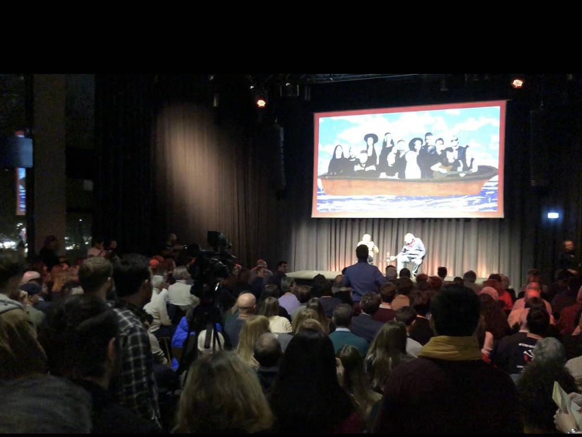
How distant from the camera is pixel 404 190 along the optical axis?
12.1m

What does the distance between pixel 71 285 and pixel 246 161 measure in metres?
9.52

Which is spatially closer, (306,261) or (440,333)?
(440,333)

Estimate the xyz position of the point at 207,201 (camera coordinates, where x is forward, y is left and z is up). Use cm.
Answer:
(1216, 193, 39)

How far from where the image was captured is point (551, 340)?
2.34 meters

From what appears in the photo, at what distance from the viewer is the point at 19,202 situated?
363 inches

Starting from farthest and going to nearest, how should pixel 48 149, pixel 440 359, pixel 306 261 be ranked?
pixel 306 261, pixel 48 149, pixel 440 359

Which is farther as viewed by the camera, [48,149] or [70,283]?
[48,149]

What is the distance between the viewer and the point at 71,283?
4.17 metres

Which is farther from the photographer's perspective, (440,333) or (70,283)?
(70,283)

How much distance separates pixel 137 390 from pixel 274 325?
197cm

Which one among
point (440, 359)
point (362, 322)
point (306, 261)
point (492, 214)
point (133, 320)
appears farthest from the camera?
point (306, 261)

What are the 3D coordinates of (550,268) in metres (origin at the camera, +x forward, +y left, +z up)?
(11.20, -5.55, -1.06)

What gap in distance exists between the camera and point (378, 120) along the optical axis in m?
12.4

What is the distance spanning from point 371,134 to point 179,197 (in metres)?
4.69

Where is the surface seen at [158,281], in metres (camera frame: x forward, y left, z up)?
(4.86, 1.22, -0.58)

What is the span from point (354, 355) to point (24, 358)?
147 centimetres

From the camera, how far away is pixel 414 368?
161cm

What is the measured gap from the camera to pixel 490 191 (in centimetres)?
1136

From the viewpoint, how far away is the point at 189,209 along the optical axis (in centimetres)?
1168

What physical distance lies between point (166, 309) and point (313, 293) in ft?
5.74

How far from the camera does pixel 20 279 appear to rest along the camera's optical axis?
104 inches

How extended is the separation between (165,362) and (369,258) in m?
9.14
